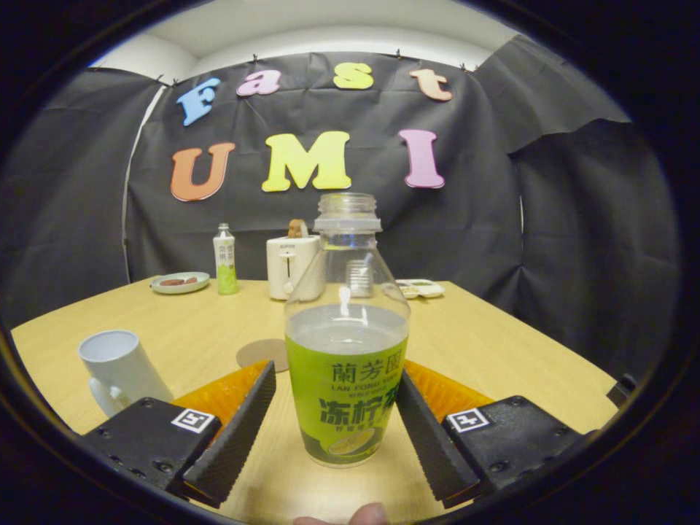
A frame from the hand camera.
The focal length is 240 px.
Input: How far into the scene is pixel (165, 265), counting from the camera (centimeters)? Leave out the unit.
Output: 79.2
Input: From this vantage point, how far off is the round coaster @ (262, 354) (centimeters)? Leave out the unit.
Output: 27.9
Input: how far the wooden table @ (518, 350) from the round coaster @ (262, 354)
Give it in centimeters. Leave out the unit.
Output: 38.8
Input: how far apart the bottle @ (346, 343) and pixel (165, 265)
Give it in centimeters. Leave out the unit.
Output: 106.4
Input: How far into the scene is the bottle @ (346, 343), counting from the camera (centimeters)? Leave out the unit.
Output: 9.5
